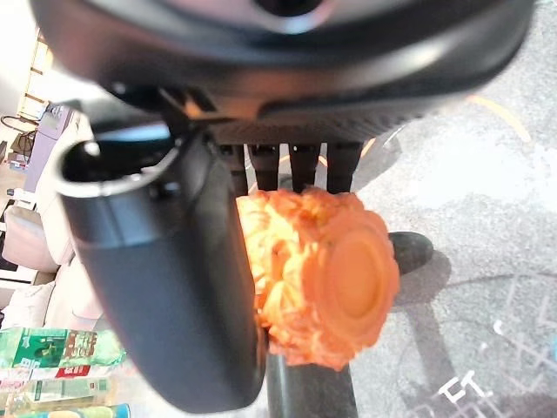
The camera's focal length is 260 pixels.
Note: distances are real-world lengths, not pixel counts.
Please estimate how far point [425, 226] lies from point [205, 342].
16.8 centimetres
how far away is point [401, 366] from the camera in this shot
17.2 centimetres
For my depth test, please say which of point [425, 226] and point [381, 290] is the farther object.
point [425, 226]
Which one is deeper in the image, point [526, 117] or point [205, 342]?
point [526, 117]
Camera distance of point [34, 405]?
32.8 centimetres
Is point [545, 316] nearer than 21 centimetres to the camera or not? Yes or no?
yes
